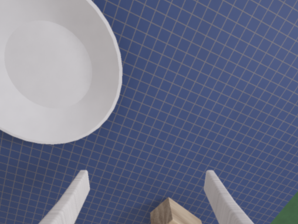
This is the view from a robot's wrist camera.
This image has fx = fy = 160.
Q1. Tell me how far into the scene the plate at (55, 69) sits, measured from the camera. [centimetres] Digits only.
A1. 16.7

Q2. Quick sanity check: the spot at pixel (270, 106) more than 40 centimeters out from the camera?
A2. no

Q3. From this vantage point, how far off is the spot at pixel (202, 199) in centimetres? Digits only.
A3. 23.4

